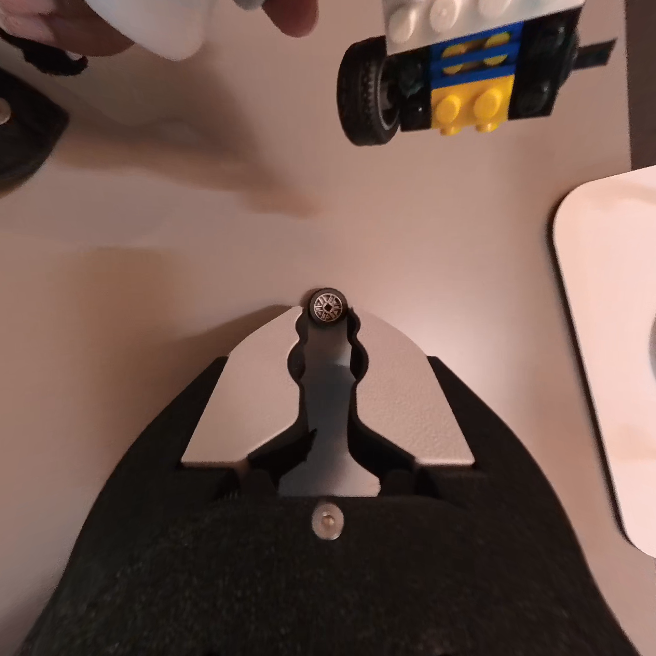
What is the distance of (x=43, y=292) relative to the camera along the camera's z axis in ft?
0.448

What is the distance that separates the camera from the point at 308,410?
5.86 inches

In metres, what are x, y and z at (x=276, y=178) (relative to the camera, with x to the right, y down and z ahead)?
(-0.028, -0.080, 0.147)

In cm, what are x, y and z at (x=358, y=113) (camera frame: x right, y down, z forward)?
(0.7, -5.1, 6.6)

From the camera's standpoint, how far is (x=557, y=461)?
161 millimetres

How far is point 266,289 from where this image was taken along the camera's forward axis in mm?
147

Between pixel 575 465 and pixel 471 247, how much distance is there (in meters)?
0.142

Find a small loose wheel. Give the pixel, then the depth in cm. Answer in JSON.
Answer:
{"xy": [327, 307], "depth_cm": 14.3}

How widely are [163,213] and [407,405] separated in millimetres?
149

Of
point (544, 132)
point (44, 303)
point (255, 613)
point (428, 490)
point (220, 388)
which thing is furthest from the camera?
point (544, 132)

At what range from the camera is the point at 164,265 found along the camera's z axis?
142 mm

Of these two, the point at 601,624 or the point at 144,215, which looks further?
the point at 144,215

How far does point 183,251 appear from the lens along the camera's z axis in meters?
0.143

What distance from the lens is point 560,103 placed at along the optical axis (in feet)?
0.525

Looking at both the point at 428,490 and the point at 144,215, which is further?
the point at 144,215

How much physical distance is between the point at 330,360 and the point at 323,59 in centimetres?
16.2

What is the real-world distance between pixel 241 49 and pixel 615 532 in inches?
13.61

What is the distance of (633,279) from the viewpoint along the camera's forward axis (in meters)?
0.160
